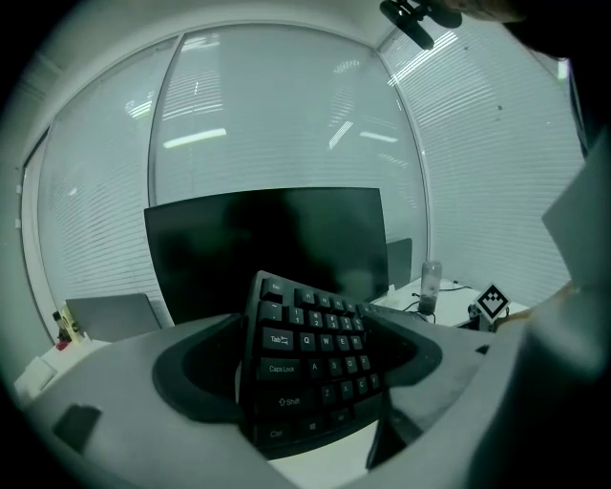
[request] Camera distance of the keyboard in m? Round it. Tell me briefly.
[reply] Somewhere near 0.08 m.
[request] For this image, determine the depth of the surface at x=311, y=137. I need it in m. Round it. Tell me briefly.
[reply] The camera is 0.43 m from the surface at x=311, y=137.
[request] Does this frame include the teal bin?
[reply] No
